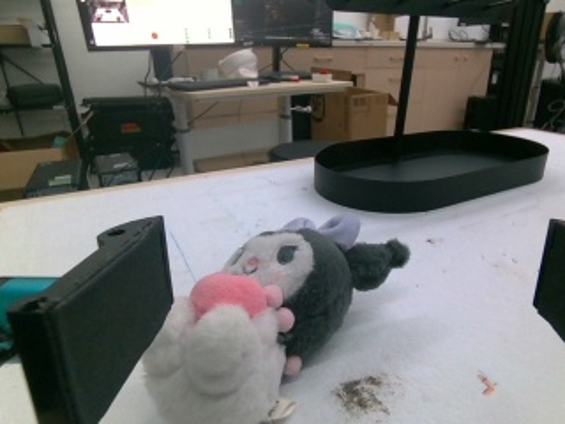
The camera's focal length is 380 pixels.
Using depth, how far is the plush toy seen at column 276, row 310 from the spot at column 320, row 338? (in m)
About 0.03 metres
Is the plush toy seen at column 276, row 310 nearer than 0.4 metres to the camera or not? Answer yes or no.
Yes
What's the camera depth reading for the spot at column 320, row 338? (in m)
About 0.17 metres
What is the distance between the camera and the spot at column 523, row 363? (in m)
About 0.17 metres
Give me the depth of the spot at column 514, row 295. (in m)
About 0.22 metres
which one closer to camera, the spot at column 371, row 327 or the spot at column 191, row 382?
The spot at column 191, row 382
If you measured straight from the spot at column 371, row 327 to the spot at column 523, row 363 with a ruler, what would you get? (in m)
About 0.07 metres
